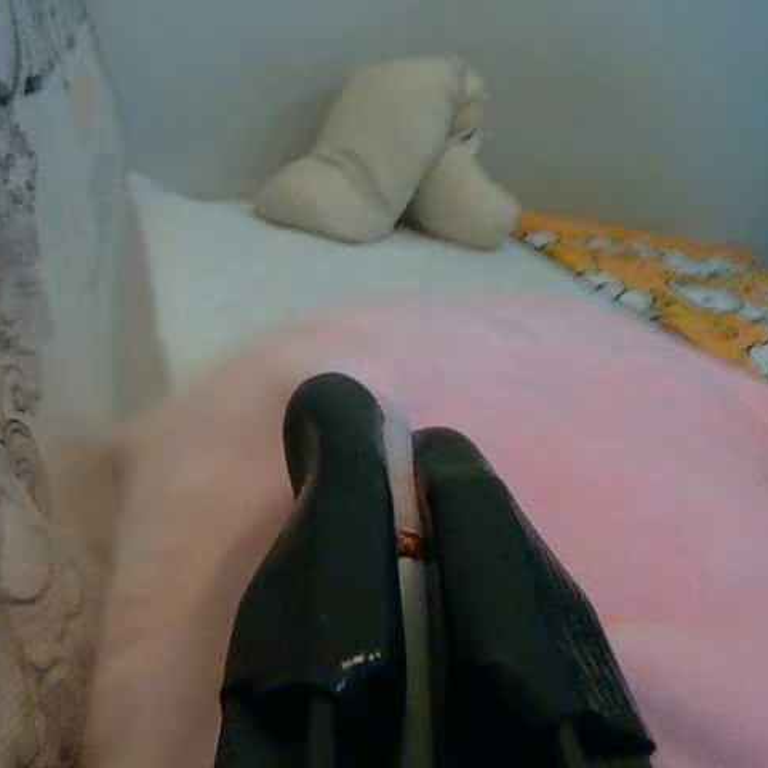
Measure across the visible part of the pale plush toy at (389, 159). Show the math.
Real span: about 28.6 cm
Edge pixels: (386, 236), (394, 62)
Span in pixels = sqrt((394 - 386)^2 + (236 - 62)^2) = 174 px
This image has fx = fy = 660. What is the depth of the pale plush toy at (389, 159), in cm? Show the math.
Depth = focal length * real span / span in pixels = 660 * 28.6 / 174 = 108.5 cm
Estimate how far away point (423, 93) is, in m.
1.055
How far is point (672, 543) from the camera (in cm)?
12.0
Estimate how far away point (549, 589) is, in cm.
6.4
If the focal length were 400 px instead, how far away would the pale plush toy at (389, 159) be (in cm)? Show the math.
Depth = focal length * real span / span in pixels = 400 * 28.6 / 174 = 65.7 cm
